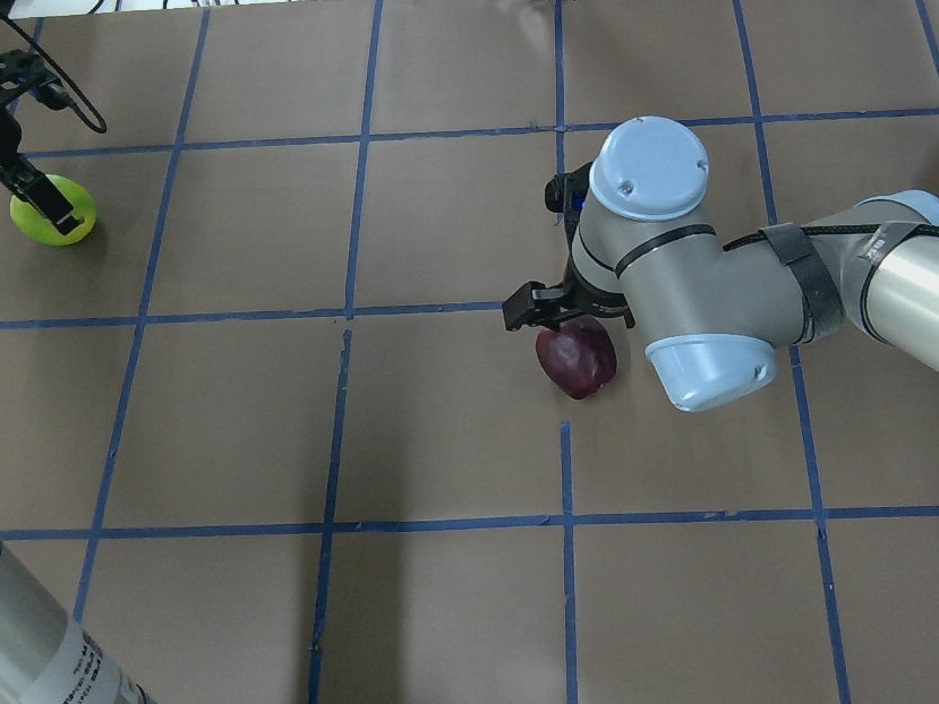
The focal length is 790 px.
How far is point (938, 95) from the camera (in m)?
0.98
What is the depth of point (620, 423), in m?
0.83
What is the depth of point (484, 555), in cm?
77.5
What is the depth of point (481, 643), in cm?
74.3
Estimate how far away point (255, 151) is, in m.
0.99
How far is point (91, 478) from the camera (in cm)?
83.1
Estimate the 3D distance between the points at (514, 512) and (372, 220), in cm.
38.9
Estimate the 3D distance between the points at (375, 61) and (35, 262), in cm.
48.1
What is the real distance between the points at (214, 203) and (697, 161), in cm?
67.4
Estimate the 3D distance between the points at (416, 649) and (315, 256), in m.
0.45
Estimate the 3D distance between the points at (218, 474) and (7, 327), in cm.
32.6
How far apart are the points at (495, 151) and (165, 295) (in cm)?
42.2
